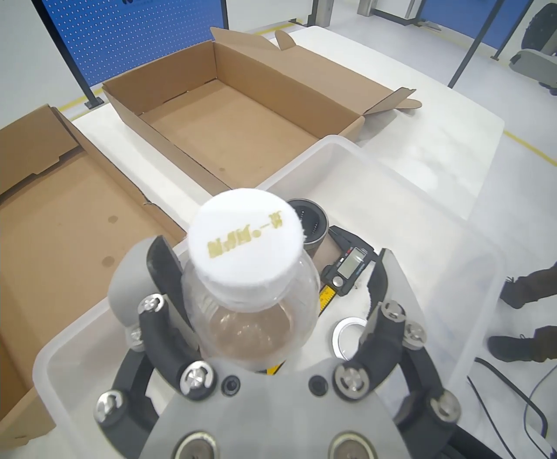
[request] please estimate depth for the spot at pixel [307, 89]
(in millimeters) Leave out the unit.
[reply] 307
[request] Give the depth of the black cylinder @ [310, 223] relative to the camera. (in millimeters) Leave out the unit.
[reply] 199
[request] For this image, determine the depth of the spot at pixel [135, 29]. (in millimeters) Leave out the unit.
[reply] 1528
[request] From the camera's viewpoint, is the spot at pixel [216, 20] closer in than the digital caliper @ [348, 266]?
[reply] no
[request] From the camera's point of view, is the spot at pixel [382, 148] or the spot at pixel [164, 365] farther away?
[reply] spot at pixel [382, 148]
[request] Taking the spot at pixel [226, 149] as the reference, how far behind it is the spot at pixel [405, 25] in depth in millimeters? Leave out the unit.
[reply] 2523
